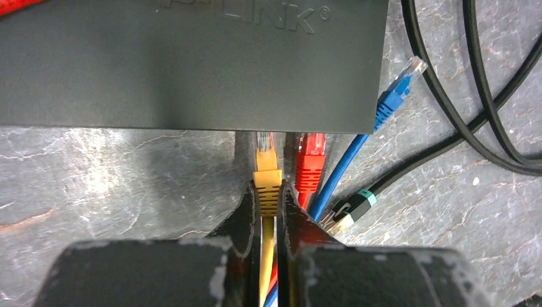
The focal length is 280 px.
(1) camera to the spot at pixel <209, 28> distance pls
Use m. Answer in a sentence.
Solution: The distance between the lens and the spot at pixel <209, 28> is 0.108 metres.
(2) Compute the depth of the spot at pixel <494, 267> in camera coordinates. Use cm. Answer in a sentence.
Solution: The spot at pixel <494, 267> lies at roughly 26.1 centimetres from the camera.
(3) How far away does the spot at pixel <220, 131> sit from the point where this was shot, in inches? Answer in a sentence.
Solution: The z-distance from the camera to the spot at pixel <220, 131> is 5.6 inches.
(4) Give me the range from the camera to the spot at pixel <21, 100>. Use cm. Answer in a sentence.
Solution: The spot at pixel <21, 100> has a depth from the camera of 9.2 centimetres.
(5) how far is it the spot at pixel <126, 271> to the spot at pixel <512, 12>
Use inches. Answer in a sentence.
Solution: The vector from the spot at pixel <126, 271> to the spot at pixel <512, 12> has a length of 11.5 inches.
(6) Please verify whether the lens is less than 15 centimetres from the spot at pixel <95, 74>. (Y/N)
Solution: Y
